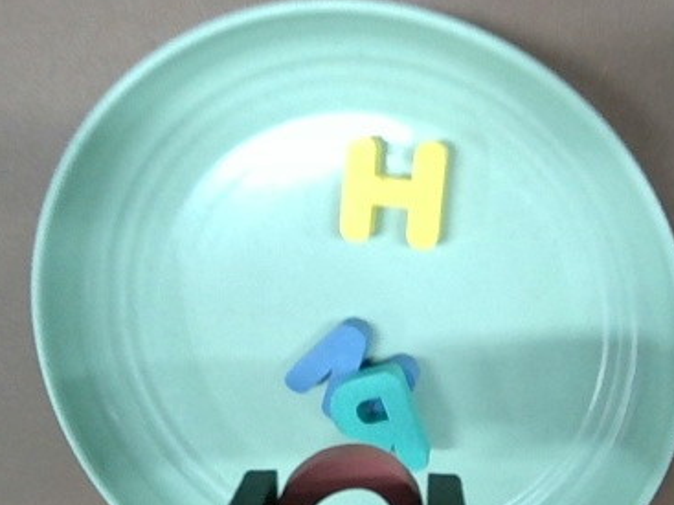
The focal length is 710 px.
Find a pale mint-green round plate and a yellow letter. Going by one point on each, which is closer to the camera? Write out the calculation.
Pale mint-green round plate: pixel (195, 265), depth ~ 23.5 cm
Yellow letter: pixel (371, 191), depth ~ 21.2 cm
Depths: 21.2 < 23.5
Closer: yellow letter
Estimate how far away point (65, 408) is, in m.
0.232
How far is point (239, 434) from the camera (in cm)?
24.8
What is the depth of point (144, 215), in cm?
22.8
